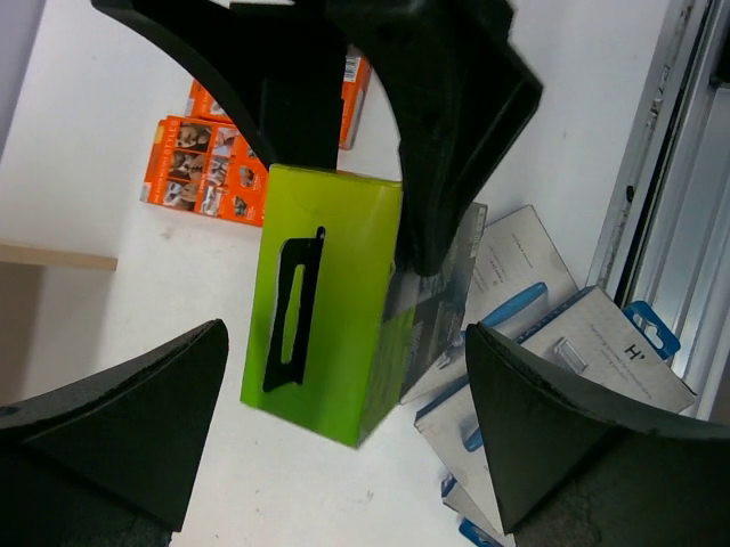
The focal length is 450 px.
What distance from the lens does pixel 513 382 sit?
10.3cm

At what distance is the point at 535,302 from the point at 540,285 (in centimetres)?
1.6

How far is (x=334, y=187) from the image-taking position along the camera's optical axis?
6.15 inches

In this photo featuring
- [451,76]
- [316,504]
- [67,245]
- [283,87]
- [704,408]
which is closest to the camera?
[451,76]

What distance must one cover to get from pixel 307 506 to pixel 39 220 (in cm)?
46.6

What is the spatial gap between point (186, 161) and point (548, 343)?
401mm

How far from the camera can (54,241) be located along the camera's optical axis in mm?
538

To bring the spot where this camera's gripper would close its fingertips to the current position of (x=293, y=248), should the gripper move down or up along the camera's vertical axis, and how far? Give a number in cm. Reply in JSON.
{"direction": "up", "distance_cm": 2.7}

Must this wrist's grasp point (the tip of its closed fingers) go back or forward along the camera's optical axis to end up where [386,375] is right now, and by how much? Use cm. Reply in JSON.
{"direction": "forward", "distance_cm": 2.9}

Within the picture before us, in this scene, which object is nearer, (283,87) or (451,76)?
(451,76)

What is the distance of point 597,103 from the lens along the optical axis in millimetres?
424

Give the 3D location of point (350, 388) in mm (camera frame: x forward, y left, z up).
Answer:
(163, 4, -40)

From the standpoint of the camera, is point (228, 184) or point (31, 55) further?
point (31, 55)

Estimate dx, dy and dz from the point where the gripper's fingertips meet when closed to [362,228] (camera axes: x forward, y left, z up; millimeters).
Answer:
(5, -5, 35)

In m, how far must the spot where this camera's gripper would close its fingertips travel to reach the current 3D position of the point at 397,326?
0.03

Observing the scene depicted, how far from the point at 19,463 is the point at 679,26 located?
21.83 inches

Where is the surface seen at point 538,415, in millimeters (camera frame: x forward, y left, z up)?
(89, -35, -27)

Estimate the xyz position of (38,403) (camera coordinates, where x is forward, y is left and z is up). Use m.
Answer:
(0.080, 0.058, -0.022)

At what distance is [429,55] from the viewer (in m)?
0.09

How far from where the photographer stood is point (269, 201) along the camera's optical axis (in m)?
0.17

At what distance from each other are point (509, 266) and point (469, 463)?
171 mm

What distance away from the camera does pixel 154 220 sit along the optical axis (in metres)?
0.51

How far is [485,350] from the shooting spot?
0.13 m

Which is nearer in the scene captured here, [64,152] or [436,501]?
[436,501]

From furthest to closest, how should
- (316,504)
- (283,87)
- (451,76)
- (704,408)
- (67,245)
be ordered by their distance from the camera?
(67,245) → (316,504) → (704,408) → (283,87) → (451,76)

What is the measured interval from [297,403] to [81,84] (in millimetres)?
564

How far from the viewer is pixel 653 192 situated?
1.356ft
